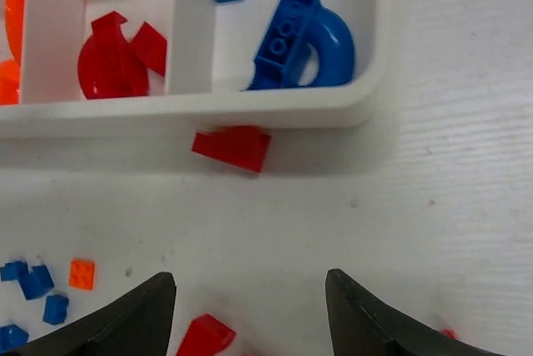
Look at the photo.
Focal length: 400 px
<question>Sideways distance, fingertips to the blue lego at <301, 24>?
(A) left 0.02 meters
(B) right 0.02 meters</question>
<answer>(B)</answer>
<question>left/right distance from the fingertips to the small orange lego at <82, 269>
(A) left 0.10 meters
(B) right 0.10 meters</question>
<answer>(A)</answer>
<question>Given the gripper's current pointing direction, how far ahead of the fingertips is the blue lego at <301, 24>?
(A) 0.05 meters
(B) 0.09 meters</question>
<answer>(B)</answer>
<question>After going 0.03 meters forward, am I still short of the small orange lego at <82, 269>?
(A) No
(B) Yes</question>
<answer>(B)</answer>
